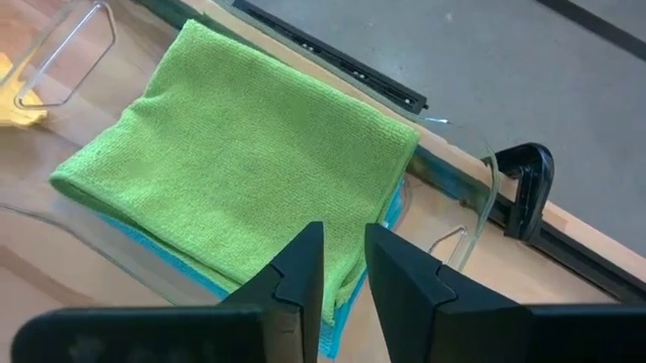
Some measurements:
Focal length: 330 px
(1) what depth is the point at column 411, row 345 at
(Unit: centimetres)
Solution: I'd say 7.2 centimeters.
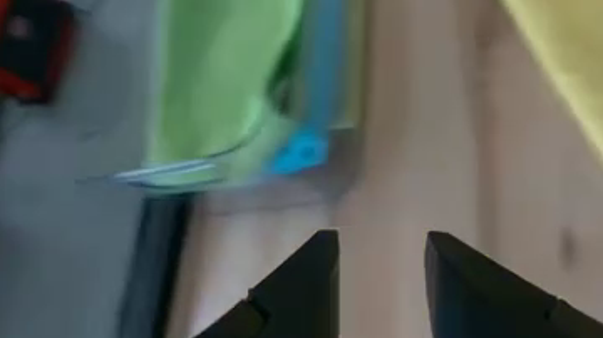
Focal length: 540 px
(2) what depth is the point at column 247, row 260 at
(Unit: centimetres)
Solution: I'd say 38.6 centimeters.
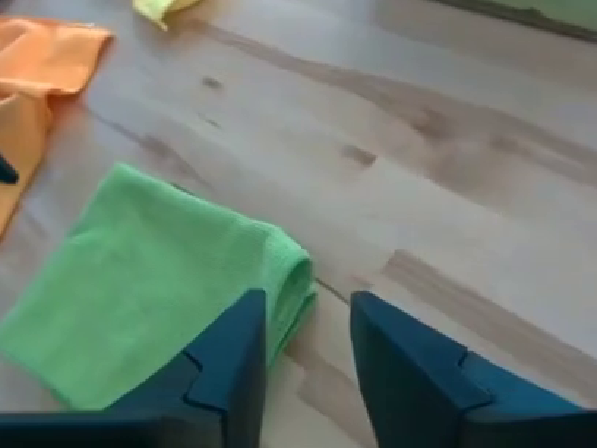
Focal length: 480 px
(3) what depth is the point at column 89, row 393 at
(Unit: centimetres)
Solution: I'd say 28.5 centimeters.
